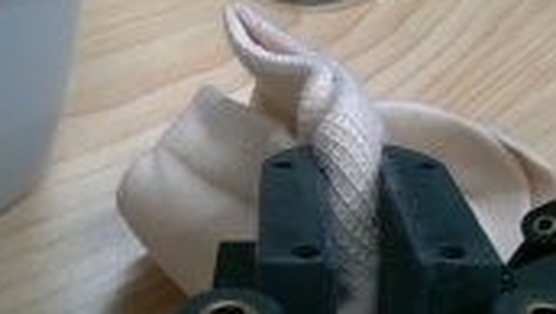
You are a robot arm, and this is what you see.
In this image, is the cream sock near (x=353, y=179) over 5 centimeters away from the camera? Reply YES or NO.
YES.
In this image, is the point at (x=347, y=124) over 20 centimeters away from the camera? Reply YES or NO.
NO.
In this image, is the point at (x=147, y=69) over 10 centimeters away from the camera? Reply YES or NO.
YES.
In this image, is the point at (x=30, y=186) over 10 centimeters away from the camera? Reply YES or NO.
YES.
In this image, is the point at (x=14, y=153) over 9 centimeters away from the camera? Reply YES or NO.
YES.
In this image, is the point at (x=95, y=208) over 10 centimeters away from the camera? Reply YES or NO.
YES.
